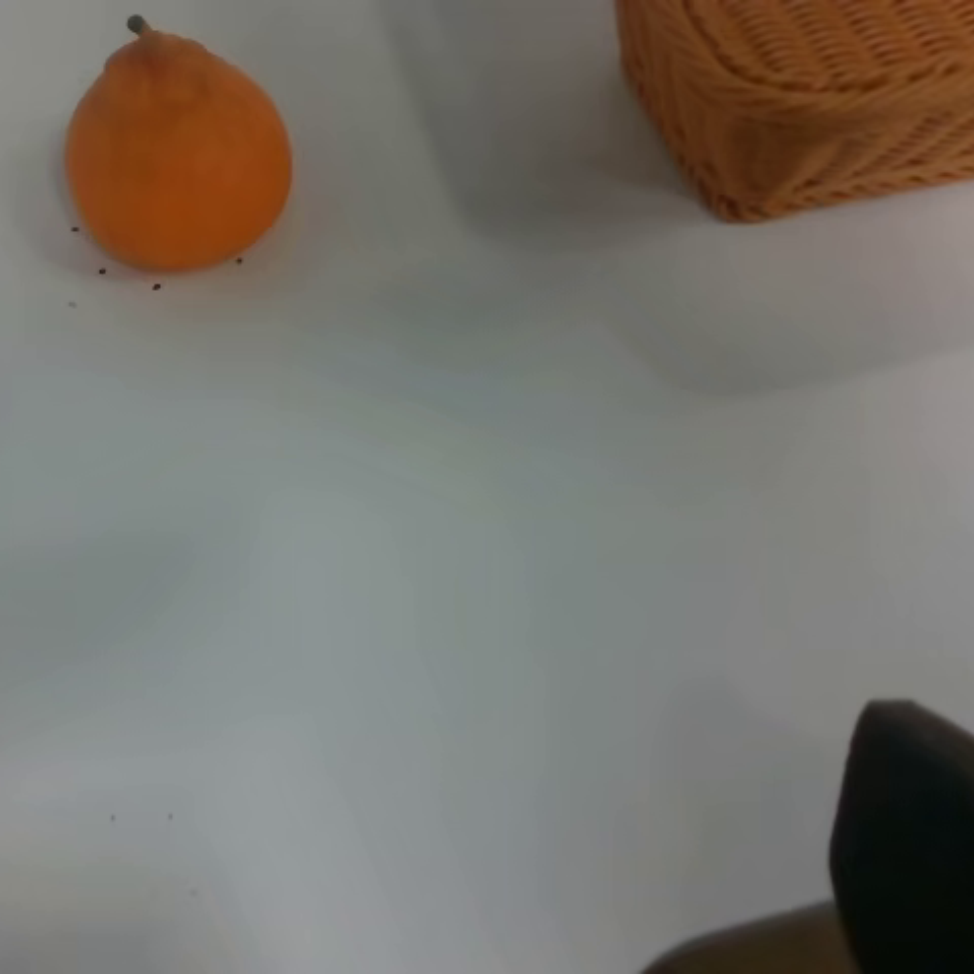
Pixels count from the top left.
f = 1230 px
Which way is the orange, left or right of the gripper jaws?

left

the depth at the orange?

42cm

